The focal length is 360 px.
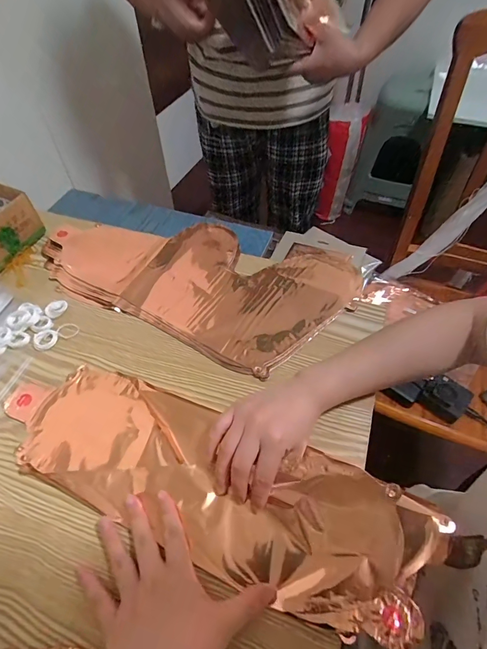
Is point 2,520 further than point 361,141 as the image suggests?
No

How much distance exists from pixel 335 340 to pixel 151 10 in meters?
0.89

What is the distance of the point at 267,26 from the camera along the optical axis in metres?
0.59

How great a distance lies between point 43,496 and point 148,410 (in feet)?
0.41

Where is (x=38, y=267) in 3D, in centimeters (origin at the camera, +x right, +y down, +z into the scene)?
(-30.5, -8.5, 54.3)

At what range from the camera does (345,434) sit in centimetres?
38.2

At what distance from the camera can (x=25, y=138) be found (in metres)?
0.93

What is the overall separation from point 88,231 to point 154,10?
2.013 ft

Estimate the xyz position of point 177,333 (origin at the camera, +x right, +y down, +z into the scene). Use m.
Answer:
(-0.084, 0.011, 0.462)

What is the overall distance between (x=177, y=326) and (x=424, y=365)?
0.949ft

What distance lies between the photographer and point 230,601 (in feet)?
0.96

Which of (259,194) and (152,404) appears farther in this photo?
(259,194)

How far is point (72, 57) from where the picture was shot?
1.06 m

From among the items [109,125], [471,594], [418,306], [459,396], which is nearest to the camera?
[471,594]

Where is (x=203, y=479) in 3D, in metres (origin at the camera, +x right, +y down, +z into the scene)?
(-0.039, 0.152, 0.356)

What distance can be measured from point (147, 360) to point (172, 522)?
0.609ft

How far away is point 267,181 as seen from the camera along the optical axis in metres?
1.04

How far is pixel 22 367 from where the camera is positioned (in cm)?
44.0

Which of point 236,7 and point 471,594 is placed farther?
point 236,7

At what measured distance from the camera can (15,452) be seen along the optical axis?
0.38m

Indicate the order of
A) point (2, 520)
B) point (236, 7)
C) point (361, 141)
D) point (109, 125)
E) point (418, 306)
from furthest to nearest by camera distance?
point (361, 141)
point (109, 125)
point (418, 306)
point (236, 7)
point (2, 520)

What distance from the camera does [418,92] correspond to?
2.18m

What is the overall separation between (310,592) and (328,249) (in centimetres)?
70.0
